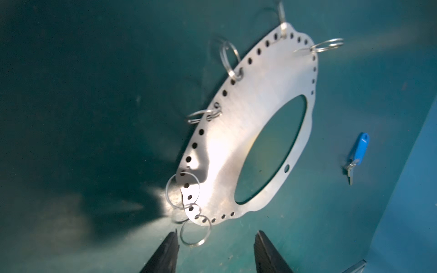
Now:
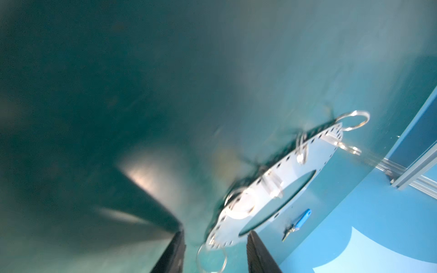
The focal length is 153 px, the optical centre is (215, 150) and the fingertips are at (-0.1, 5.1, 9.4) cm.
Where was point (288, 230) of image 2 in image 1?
[347, 169]
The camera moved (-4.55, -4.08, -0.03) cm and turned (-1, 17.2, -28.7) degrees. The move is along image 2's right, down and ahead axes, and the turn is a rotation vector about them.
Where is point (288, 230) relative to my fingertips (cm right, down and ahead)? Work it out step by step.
Same point in image 1: (347, 169)
Lens distortion: small, but non-square pixels can throw off triangulation
Estimated depth ≈ 29.5 cm
Right of the camera ≈ 14.2 cm
Down from the camera ≈ 14.3 cm
Offset = (right, down, depth) - fingertips = (14.2, 14.3, 29.5) - (-0.1, 5.1, 9.4) = (14.3, 9.2, 20.1) cm
Would closing now pinch that exact spot? no
